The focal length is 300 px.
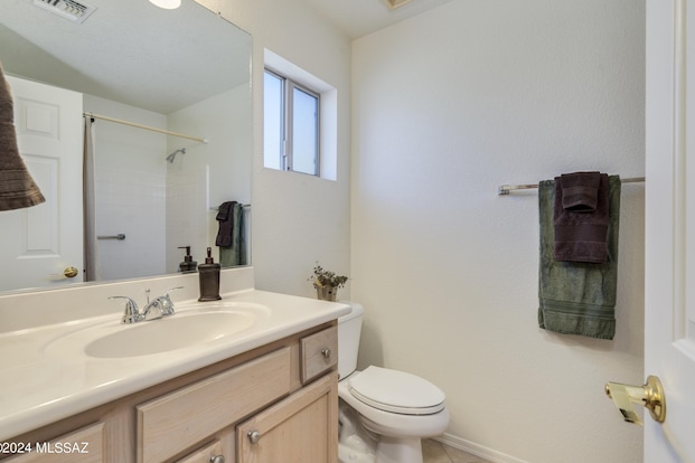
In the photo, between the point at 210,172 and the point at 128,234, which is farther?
the point at 210,172

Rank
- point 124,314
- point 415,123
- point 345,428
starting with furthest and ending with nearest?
1. point 415,123
2. point 345,428
3. point 124,314

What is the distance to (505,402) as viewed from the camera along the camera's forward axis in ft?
4.91

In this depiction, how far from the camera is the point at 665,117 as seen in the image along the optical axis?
0.46 m

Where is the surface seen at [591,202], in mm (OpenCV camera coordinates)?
(990, -116, 1225)

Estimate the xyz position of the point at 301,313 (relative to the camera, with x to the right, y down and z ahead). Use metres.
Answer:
(-0.14, 0.25, 0.92)

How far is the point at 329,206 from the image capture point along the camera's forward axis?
1.82 m

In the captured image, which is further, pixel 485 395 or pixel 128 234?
pixel 485 395

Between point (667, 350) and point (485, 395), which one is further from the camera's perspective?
point (485, 395)

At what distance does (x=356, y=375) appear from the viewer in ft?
4.88

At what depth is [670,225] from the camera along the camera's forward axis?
44cm

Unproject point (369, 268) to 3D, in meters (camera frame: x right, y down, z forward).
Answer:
(0.14, 0.24, 1.92)

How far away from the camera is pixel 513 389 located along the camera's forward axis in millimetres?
1479

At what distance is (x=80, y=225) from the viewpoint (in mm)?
923

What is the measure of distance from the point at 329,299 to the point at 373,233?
1.74ft

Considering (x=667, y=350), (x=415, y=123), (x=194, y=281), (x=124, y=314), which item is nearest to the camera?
(x=667, y=350)

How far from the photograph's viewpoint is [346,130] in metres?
1.98

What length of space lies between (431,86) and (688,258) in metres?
1.56

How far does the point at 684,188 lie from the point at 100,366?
98cm

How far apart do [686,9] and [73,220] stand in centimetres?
139

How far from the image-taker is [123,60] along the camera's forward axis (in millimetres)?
1016

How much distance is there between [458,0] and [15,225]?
207 cm

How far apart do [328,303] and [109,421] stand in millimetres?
625
